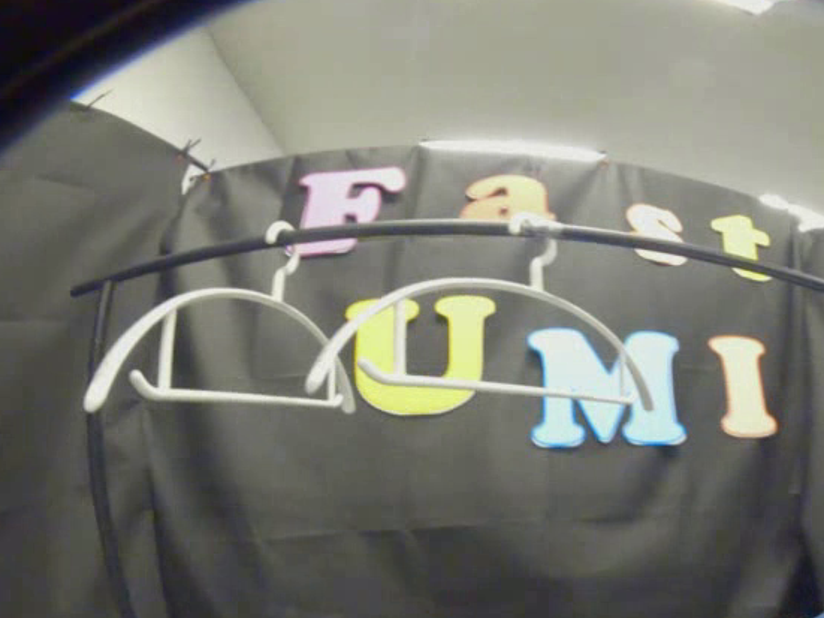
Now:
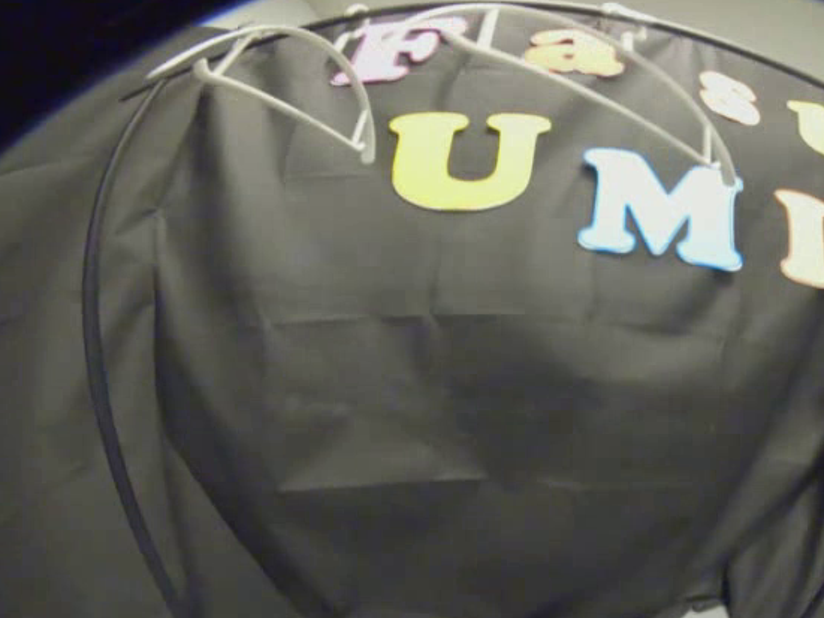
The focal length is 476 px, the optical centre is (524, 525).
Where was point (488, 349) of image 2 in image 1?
[462, 556]
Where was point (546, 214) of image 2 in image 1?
[501, 411]
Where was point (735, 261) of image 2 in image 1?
[678, 432]
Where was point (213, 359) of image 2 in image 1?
[213, 565]
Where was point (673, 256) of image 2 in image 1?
[621, 440]
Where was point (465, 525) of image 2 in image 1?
out of view
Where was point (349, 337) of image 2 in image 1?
[336, 550]
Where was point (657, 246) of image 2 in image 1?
[605, 433]
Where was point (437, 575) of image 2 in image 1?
out of view
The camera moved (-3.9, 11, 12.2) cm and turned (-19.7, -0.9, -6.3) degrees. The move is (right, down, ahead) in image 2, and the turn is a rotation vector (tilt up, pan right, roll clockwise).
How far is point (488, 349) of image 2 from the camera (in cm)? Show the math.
In image 1: (462, 556)
Lens distortion: too large to triangulate
Depth ≈ 93.0 cm
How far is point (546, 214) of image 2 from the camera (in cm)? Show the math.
In image 1: (501, 411)
Lens distortion: too large to triangulate
Depth ≈ 79.6 cm
